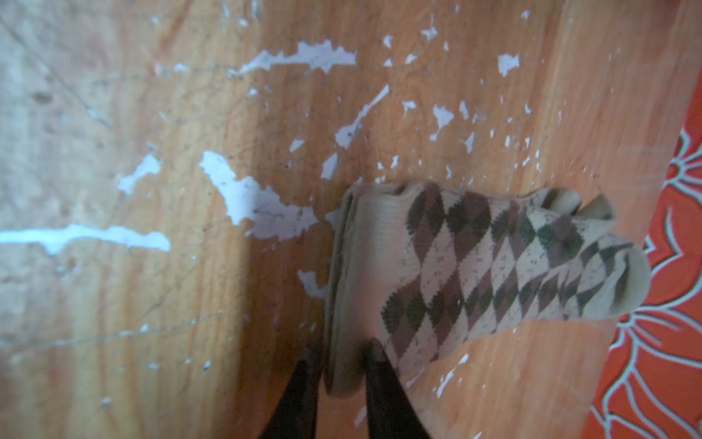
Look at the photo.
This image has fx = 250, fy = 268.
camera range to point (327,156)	84 mm.
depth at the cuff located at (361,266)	88 mm.
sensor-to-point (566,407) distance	341 mm.
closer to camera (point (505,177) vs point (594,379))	Point (505,177).
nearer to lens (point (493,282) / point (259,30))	Point (259,30).
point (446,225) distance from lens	110 mm.
